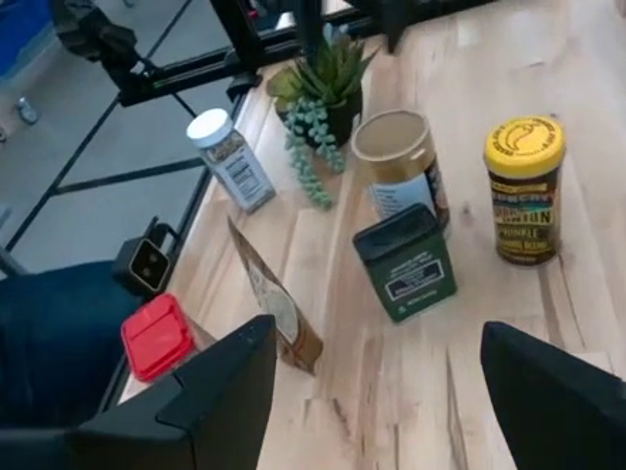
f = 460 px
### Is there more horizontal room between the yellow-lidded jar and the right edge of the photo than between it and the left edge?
No

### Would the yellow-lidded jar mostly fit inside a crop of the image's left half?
No

